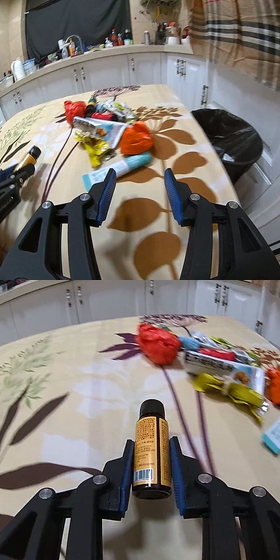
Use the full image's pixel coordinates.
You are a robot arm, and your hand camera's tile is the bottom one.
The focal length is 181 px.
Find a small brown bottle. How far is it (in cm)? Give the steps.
Pixel: (151, 450)
Opposite edges: (134, 449), (169, 449)
Span in pixels = 169 - 134 = 35 px
True span ≈ 2.2 cm
Depth = focal length * true span / span in pixels = 181 * 2.2 / 35 = 11.4 cm
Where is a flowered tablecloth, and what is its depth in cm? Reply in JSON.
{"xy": [31, 408], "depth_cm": 18.1}
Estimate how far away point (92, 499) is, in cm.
6.4
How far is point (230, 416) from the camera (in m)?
0.172
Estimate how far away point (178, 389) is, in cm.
20.4
